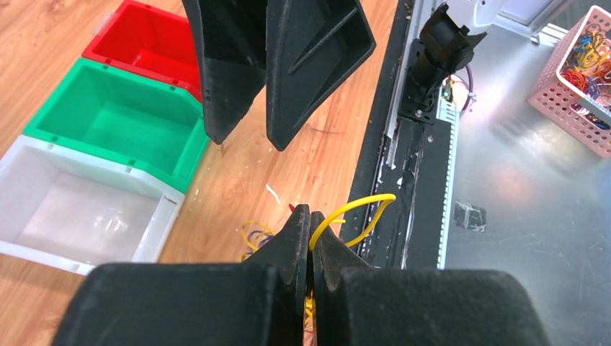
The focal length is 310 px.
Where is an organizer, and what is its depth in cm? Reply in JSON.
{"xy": [90, 212], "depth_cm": 39.8}
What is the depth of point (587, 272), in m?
0.509
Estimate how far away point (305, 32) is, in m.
0.148
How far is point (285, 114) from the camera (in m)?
0.144
